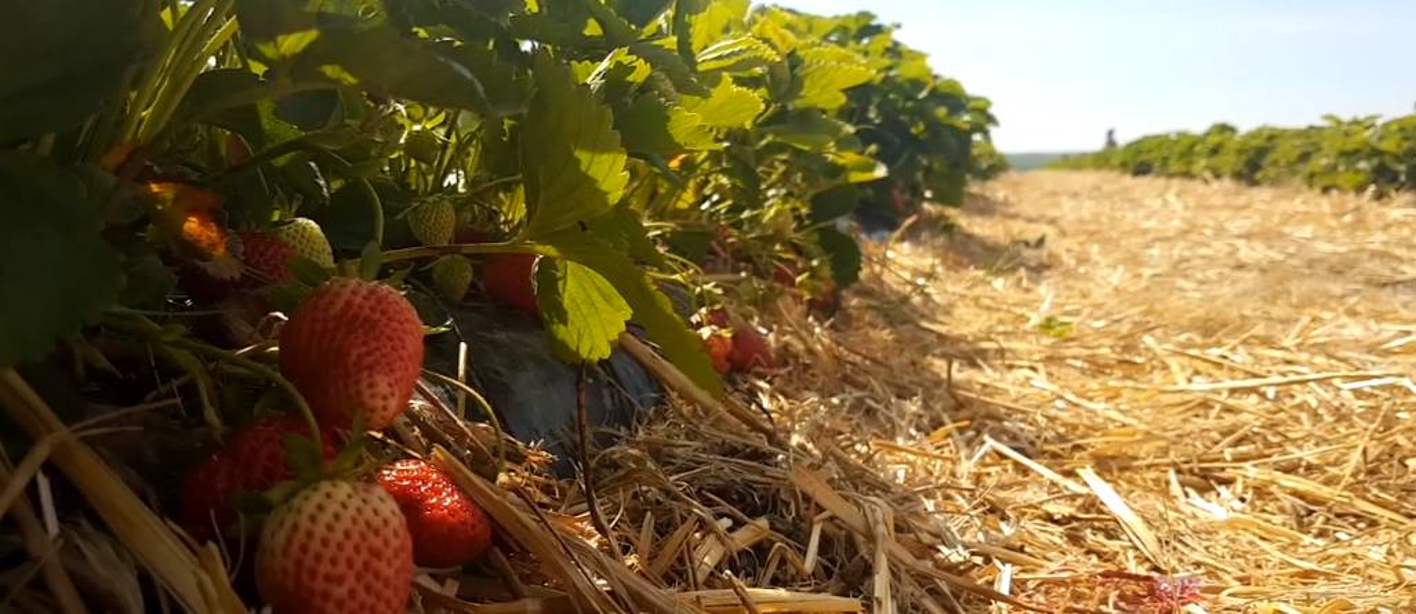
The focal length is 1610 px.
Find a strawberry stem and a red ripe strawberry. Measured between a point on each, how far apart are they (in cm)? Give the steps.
Strawberry stem: at (211, 352), depth ≈ 36.7 cm
Red ripe strawberry: at (239, 472), depth ≈ 35.6 cm
Difference across the image ≈ 2.8 cm
Depth difference = 36.7 - 35.6 = 1.1 cm
Total distance = √(difference across the image² + depth difference²) = √(2.8² + 1.1²) = 3.0 cm
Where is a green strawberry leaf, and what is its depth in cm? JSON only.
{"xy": [639, 301], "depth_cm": 43.0}
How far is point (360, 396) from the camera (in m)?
0.36
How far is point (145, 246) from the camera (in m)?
0.37
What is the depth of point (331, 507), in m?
0.34
